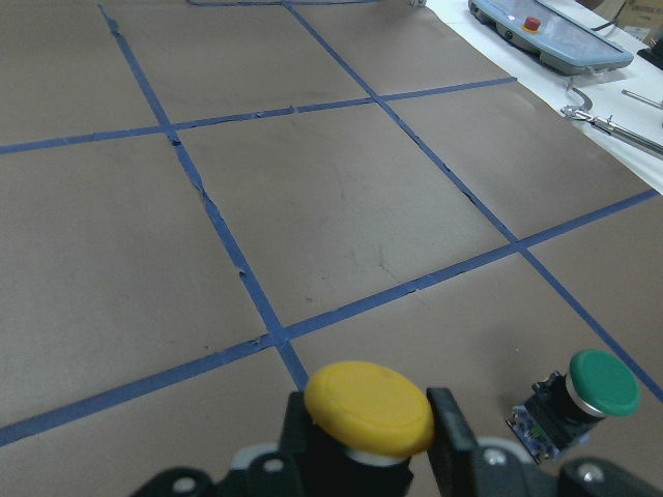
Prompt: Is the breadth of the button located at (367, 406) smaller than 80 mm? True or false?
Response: True

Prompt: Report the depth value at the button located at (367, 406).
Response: The button located at (367, 406) appears at a camera distance of 137 mm.

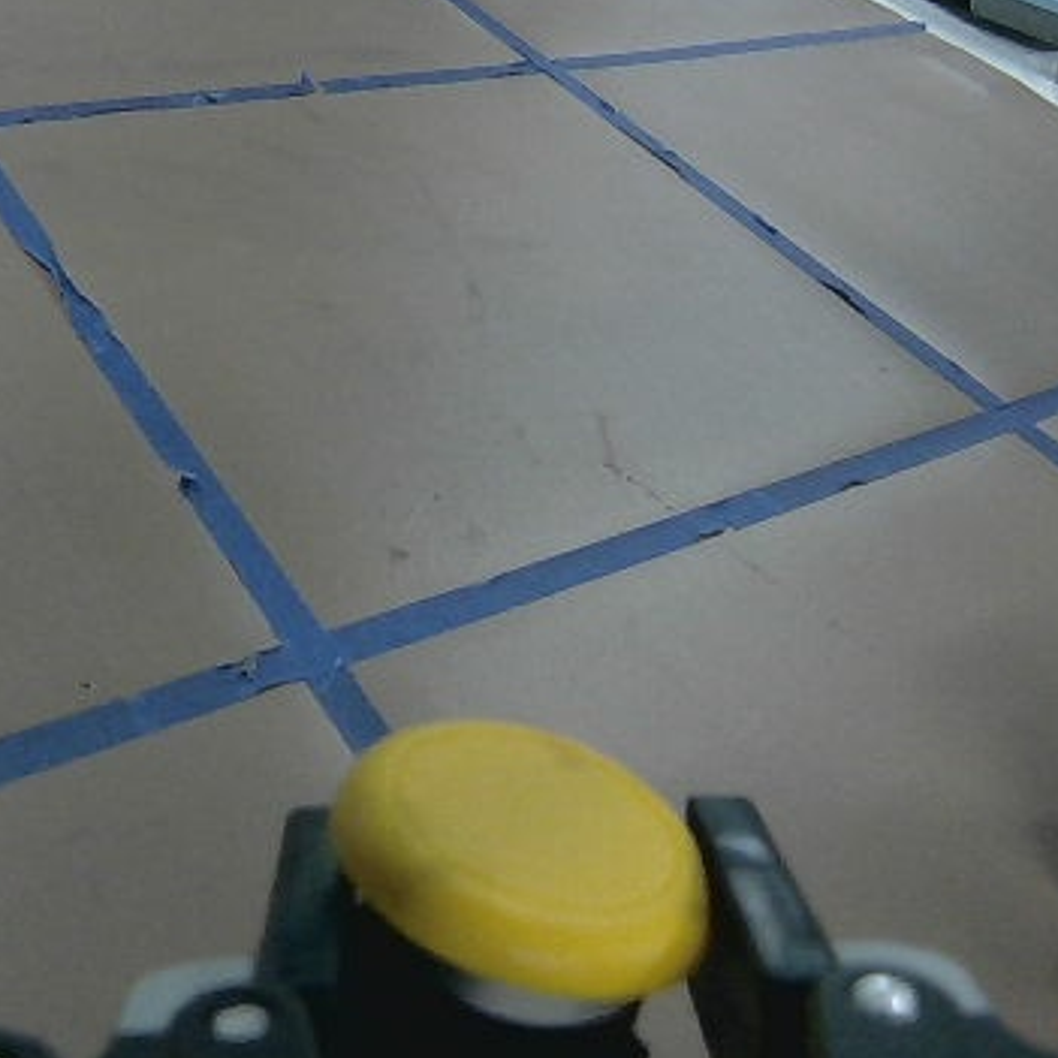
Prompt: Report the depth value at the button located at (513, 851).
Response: The button located at (513, 851) appears at a camera distance of 134 mm.

